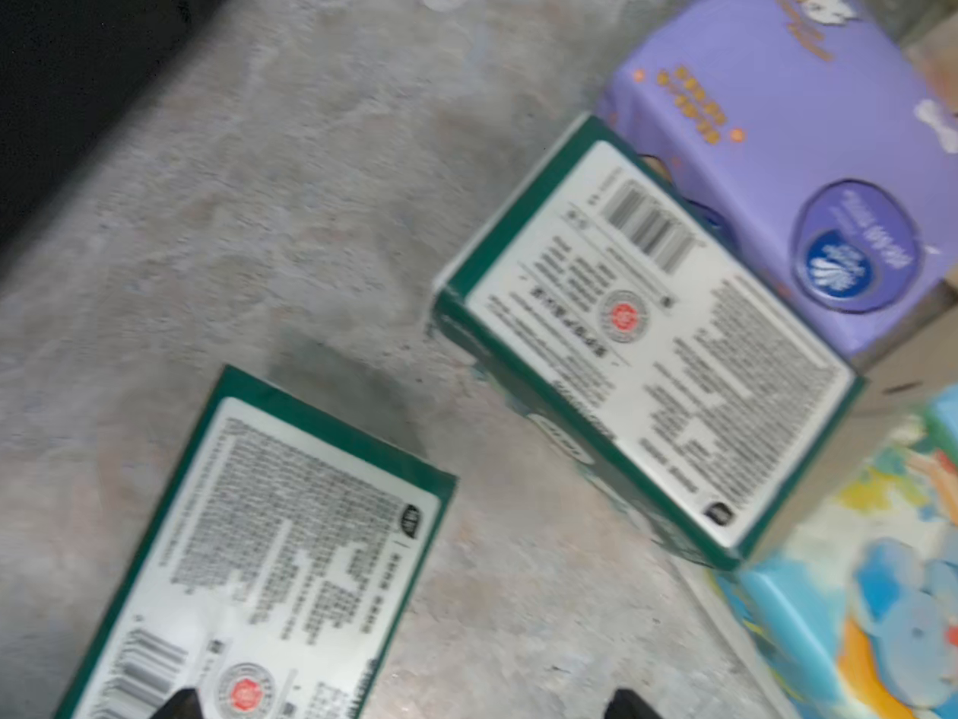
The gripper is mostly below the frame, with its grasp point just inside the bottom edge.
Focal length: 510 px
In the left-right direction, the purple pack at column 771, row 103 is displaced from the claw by 13.6 centimeters to the right.
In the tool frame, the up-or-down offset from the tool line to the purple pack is 9.9 centimeters up.
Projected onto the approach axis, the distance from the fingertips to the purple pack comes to 15.4 centimeters.
